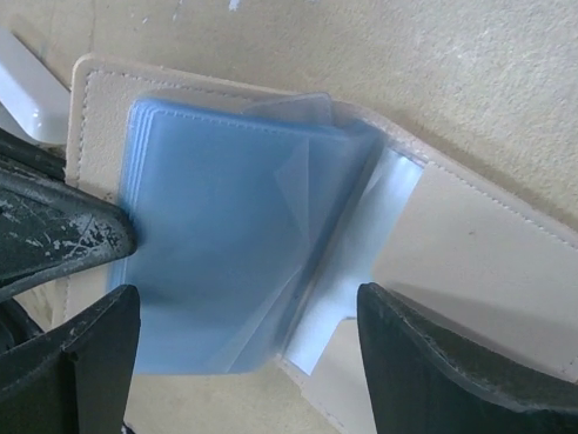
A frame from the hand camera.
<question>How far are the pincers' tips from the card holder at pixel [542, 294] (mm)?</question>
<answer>Roughly 77 millimeters.</answer>
